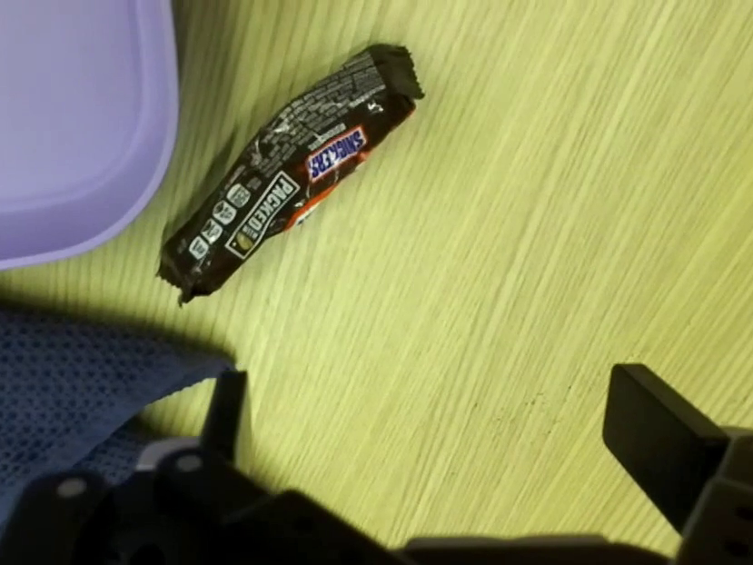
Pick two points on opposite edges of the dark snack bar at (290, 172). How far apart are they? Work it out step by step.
True size ~ 3.4 cm
Edges: (255, 136), (318, 201)
Size in pixels = sqrt((318 - 255)**2 + (201 - 136)**2) = 91 px
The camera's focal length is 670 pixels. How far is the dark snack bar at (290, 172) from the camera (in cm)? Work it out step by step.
Distance from the camera = focal length * true size / size in pixels = 670 * 3.4 / 91 = 25.0 cm
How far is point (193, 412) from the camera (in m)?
0.321
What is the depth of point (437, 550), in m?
0.098
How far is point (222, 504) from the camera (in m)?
0.102
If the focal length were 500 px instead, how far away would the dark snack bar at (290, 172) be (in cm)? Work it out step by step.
Distance from the camera = focal length * true size / size in pixels = 500 * 3.4 / 91 = 18.7 cm
